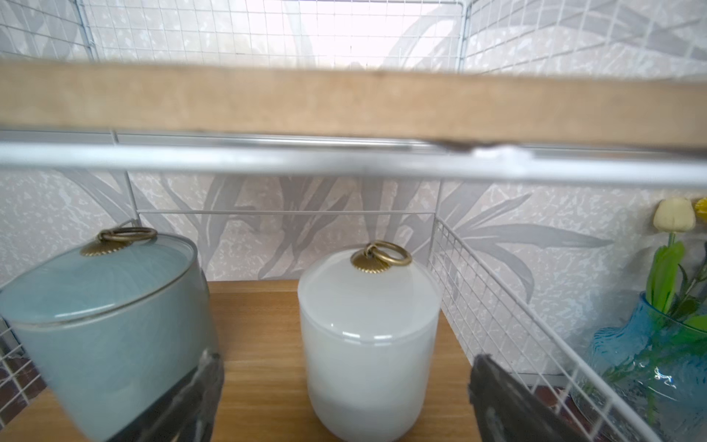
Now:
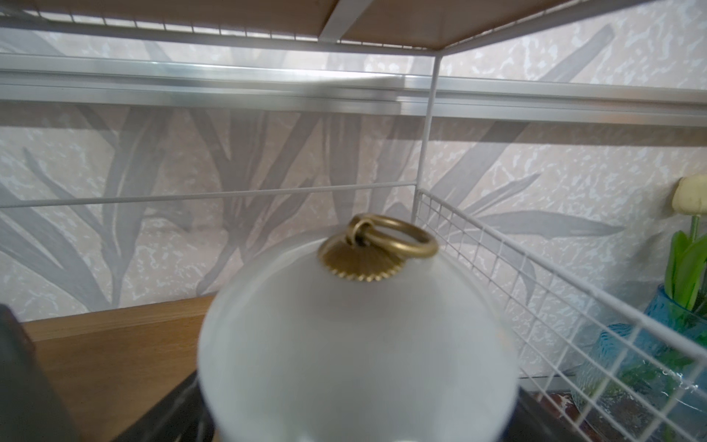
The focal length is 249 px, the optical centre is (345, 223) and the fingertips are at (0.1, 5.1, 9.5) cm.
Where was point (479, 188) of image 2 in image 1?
[479, 204]
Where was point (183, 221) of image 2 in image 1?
[254, 223]
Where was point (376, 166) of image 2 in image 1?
[396, 186]
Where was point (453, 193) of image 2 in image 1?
[457, 208]
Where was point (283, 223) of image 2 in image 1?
[325, 227]
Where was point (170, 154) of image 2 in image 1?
[251, 176]
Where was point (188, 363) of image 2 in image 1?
[269, 318]
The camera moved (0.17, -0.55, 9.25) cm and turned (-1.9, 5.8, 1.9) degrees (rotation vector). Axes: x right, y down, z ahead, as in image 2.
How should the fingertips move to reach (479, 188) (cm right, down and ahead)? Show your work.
Same point in image 1: (479, 204)
Lens distortion: small
Without the rotation = (479, 204) rotated by (1.9, -5.8, -1.9) degrees = (448, 193)
Disparity in x = 448 - 479 = -31 px
Pixels from centre = 448 - 345 = 103 px
Depth = (focal length * move right - pixels from centre * move ahead) / disparity = (249 * 0.17 - 103 * 9.25) / (-31) = (42.33 - 952.75) / (-31) = -910.42 / (-31) = 29.4 cm
Right of the camera ~ 15.9 cm
Down from the camera ~ -3.9 cm
Offset = (right, down, depth) - fingertips = (15.9, -3.9, 29.4) - (0.1, 5.1, 9.5) = (15.8, -9.0, 19.9) cm
Is that point where the fingertips would close? no
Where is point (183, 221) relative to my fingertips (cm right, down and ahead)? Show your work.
Same point in image 1: (254, 223)
Lens distortion: small
Without the rotation = (254, 223) rotated by (1.9, -5.8, -1.9) degrees = (224, 218)
Disparity in x = 224 - 183 = 41 px
Pixels from centre = 224 - 345 = -121 px
Depth = (focal length * move right - pixels from centre * move ahead) / disparity = (249 * 0.17 - (-121) * 9.25) / 41 = (42.33 - (-1119.25)) / 41 = 1161.58 / 41 = 28.3 cm
Right of the camera = (x - centre x) * depth / focal length = (183 - 345) * 28.3 / 249 = -18.4 cm
Down from the camera = (y - centre y) * depth / focal length = (221 - 223) * 28.3 / 249 = -0.2 cm
Offset = (right, down, depth) - fingertips = (-18.4, -0.2, 28.3) - (0.1, 5.1, 9.5) = (-18.5, -5.3, 18.8) cm
Is that point where the fingertips would close? no
